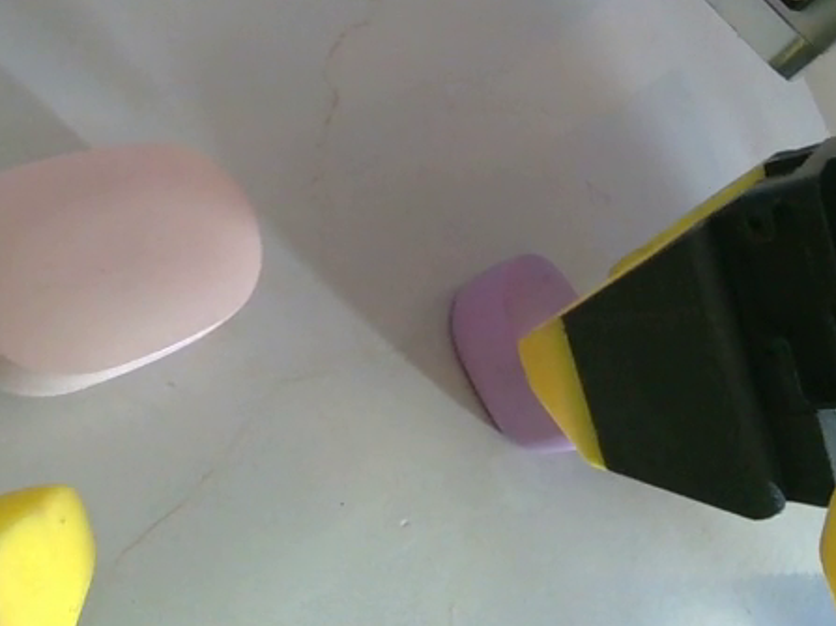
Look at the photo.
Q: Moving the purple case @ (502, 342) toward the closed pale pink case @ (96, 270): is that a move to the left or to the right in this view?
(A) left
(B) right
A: A
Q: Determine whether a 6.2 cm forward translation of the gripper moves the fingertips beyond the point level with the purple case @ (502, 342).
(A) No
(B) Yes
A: A
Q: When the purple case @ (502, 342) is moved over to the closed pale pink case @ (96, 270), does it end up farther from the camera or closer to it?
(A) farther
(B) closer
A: B
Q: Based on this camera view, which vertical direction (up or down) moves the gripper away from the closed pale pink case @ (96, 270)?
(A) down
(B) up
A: A
